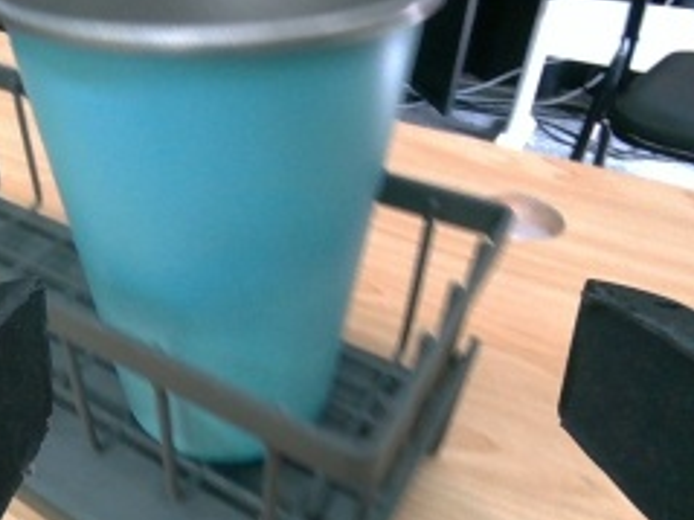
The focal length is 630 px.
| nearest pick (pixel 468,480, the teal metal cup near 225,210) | The teal metal cup near 225,210. |
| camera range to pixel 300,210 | 4.6 inches. |
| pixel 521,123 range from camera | 71.0 inches. |
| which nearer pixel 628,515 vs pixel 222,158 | Pixel 222,158. |
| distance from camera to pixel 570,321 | 11.8 inches. |
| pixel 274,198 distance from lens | 4.4 inches. |
